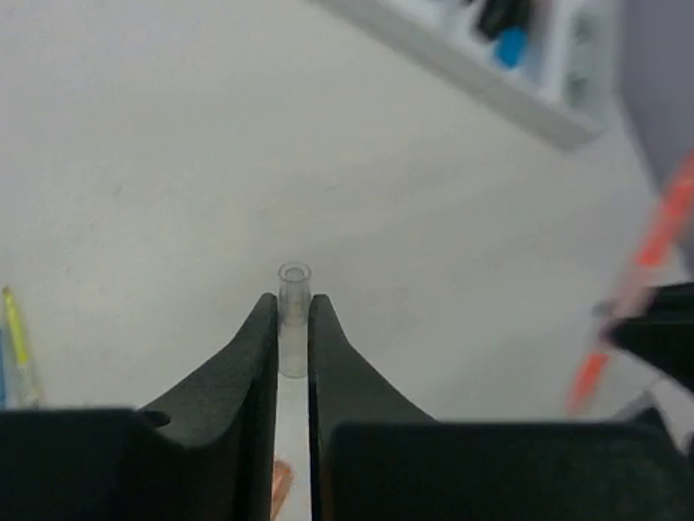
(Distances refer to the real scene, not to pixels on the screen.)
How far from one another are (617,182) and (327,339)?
597 mm

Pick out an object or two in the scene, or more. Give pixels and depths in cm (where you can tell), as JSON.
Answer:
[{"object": "white divided tray", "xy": [433, 33], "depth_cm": 48.6}, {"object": "small clear tube-shaped cap", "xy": [293, 288]}]

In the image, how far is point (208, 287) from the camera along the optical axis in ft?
1.273

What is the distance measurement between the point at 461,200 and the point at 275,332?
0.407 meters

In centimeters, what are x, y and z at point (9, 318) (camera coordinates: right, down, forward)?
(-19.2, 3.3, 32.3)

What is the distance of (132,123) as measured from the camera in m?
0.384

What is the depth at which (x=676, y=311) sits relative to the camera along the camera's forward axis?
0.224 meters

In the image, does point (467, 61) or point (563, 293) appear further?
point (563, 293)

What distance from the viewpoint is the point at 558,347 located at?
1.751 ft

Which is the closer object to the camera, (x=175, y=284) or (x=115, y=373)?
(x=115, y=373)

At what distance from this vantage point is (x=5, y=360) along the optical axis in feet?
1.048

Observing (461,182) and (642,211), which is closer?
(461,182)

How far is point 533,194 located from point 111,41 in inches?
15.39

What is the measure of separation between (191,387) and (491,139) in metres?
0.502

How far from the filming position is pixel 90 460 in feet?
0.112

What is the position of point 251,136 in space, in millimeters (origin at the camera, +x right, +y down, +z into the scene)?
(-71, -92, 425)

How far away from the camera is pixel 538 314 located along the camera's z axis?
20.82 inches

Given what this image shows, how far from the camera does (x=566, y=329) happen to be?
0.544m
